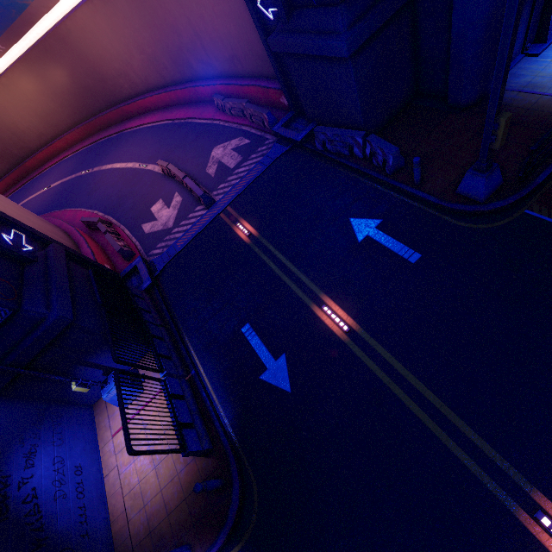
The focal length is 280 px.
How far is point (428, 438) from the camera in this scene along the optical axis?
6414 mm

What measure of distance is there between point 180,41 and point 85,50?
11.4 meters

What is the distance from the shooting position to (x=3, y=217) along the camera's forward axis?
34.2 ft

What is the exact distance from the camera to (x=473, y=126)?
957 centimetres

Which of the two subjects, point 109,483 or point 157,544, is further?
point 109,483

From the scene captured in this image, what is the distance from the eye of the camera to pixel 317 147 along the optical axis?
12562mm

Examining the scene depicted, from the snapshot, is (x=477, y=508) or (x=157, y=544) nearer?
(x=477, y=508)

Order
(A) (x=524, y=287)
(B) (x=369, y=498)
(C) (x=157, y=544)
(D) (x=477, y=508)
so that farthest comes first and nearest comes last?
(C) (x=157, y=544) → (A) (x=524, y=287) → (B) (x=369, y=498) → (D) (x=477, y=508)

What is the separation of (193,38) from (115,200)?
11850 millimetres

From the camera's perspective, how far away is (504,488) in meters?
5.54

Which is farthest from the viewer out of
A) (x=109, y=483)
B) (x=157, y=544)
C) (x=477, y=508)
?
(x=109, y=483)

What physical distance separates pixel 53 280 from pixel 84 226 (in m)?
13.4

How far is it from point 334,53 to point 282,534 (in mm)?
13766

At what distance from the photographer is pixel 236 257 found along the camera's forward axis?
1199cm

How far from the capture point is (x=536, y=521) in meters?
5.18

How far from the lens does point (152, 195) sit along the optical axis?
59.7 feet

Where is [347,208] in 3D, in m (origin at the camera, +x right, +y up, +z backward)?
(2.73, 2.60, -10.59)

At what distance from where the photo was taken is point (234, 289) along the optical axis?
11.2 meters

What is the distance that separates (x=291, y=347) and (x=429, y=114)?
10.3 meters

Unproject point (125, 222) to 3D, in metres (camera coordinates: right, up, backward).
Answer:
(-9.84, 3.47, -18.05)

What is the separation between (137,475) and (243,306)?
21.2 feet

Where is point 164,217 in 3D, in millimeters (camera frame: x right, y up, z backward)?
(-6557, 3418, -16203)

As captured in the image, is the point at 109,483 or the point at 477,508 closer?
the point at 477,508
